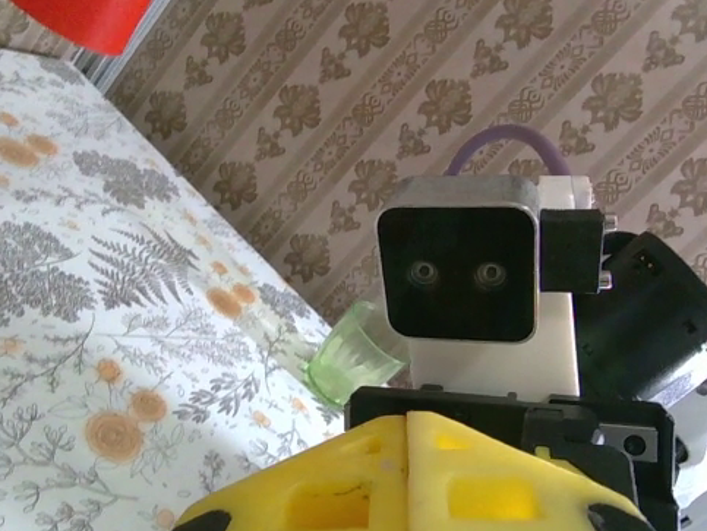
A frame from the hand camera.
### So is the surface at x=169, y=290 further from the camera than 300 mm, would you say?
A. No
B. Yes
B.

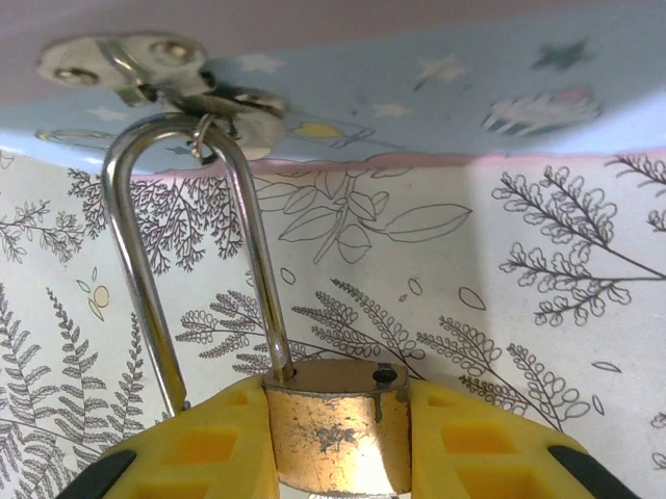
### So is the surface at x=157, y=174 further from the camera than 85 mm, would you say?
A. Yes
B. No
A.

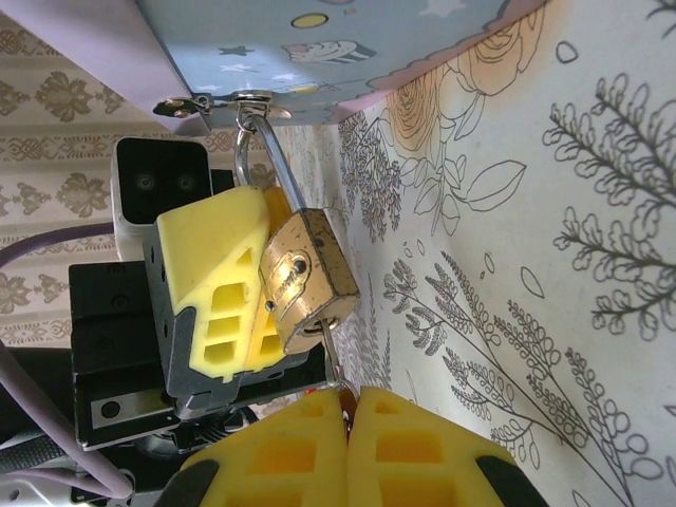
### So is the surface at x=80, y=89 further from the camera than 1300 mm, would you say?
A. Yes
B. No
B.

